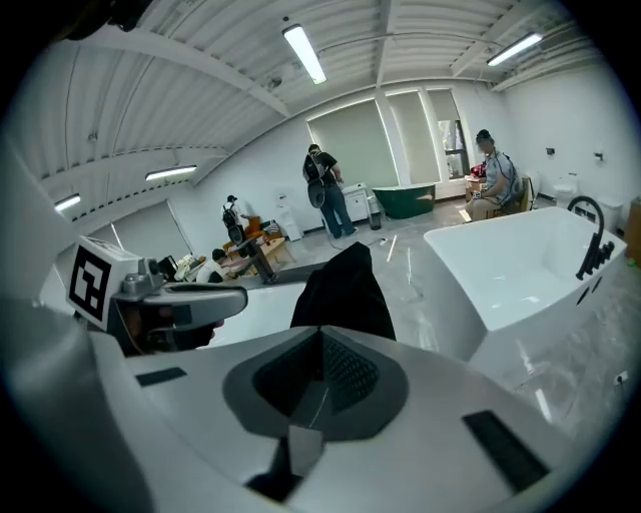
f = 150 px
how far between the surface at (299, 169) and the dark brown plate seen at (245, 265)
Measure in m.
The camera can't see the dark brown plate from here.

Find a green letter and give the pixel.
I don't see the green letter anywhere in the frame.

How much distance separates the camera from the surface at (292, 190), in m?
3.50 m

